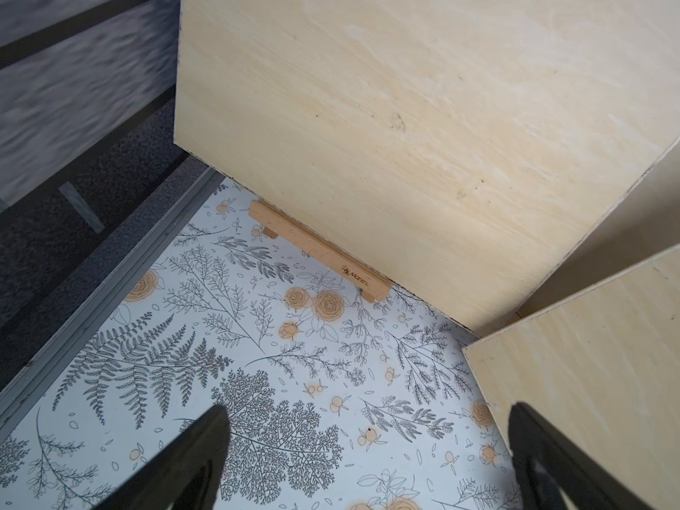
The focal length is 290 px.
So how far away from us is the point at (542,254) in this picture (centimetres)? approximately 25.6cm
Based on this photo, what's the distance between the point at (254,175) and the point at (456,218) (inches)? approximately 9.3in
